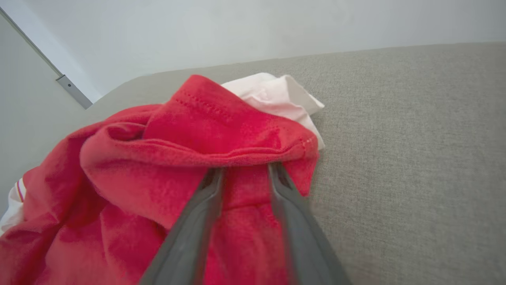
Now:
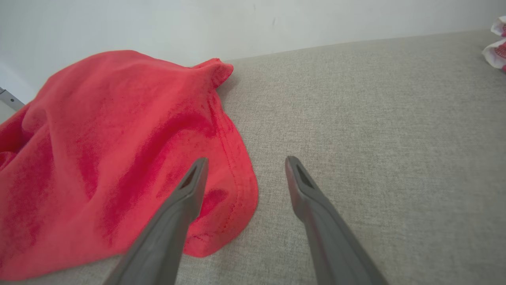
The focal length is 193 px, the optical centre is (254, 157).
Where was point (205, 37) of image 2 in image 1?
[274, 29]
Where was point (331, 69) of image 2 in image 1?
[463, 61]
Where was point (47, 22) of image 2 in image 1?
[112, 13]
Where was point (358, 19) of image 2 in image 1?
[455, 13]
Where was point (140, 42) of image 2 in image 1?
[203, 35]
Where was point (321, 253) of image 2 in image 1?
on the gripper
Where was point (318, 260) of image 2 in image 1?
on the gripper
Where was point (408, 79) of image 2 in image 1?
out of view
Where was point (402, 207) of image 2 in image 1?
out of view
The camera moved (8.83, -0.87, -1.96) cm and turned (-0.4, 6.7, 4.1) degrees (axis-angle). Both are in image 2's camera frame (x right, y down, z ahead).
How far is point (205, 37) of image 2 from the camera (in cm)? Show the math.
Same point in image 1: (274, 29)
Lens distortion: small
Corrected for the turn = (274, 29) rotated by (0.4, -6.7, -4.1) degrees = (242, 27)
Parallax in x = 242 − 205 = 37 px
Pixels from centre = 242 − 254 = -12 px
Depth = (focal length × move right − pixels from centre × move ahead) ÷ parallax = (193 × 8.83 − (-12) × (-1.96)) ÷ 37 = (1704.19 − 23.52) ÷ 37 = 1680.67 ÷ 37 = 45.4 cm
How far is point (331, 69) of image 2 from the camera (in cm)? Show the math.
Same point in image 1: (463, 61)
Lens distortion: too large to triangulate
Depth by eye ≈ 22.0 cm
